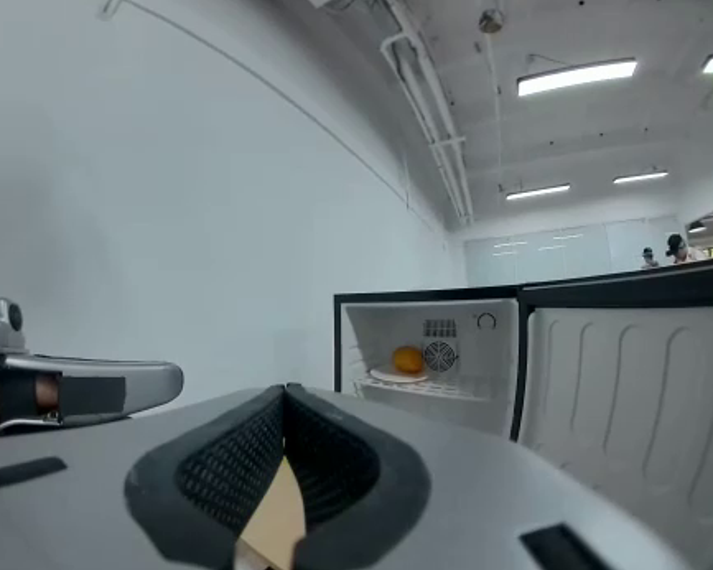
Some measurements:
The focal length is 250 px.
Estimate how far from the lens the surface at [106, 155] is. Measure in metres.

0.307 metres

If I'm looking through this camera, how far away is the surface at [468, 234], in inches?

196.1 inches

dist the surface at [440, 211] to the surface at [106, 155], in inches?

177.3 inches

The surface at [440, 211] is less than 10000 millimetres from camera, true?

yes

